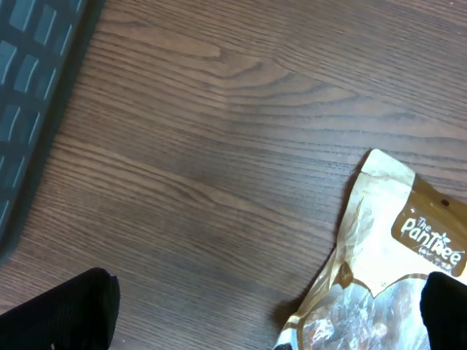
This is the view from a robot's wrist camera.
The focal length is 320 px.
Query: fingertips to the tan snack pouch seen at <418, 254> under 11 inches? (Y/N)
Result: Y
